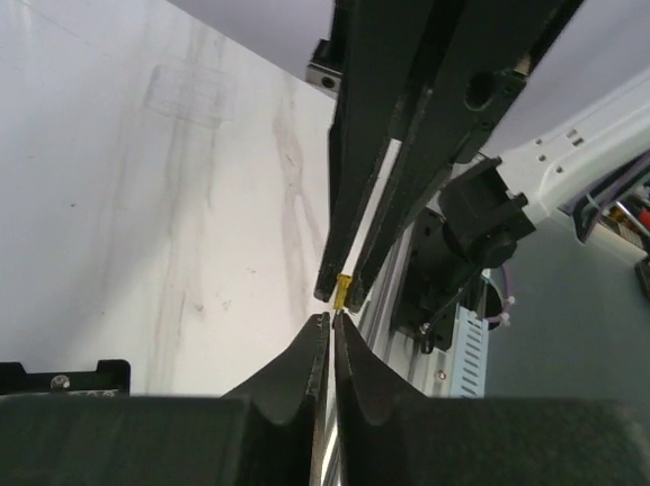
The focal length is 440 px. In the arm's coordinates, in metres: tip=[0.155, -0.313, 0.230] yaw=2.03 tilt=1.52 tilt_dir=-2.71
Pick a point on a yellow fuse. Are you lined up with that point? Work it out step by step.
Yellow fuse: pixel (345, 280)
Spot straight below the gripper: (194, 461)
Offset right in the image ≈ 0.006 m
Offset up in the image ≈ 0.009 m
Image right, in the arm's axes = (cos(yaw), sin(yaw)) = (cos(2.03), sin(2.03)) = (-0.443, 0.896)
Image up, in the arm's axes = (-sin(yaw), cos(yaw)) = (-0.896, -0.443)
Move = offset right × image right + offset up × image up = 0.006 × (-0.443, 0.896) + 0.009 × (-0.896, -0.443) = (-0.011, 0.001) m
Target = tip + move = (0.155, -0.313) + (-0.011, 0.001) = (0.144, -0.312) m
Length of the move = √((-0.011)² + 0.001²) = 0.011 m
Lined up (within 0.02 m)? 0.011 < 0.02, so yes
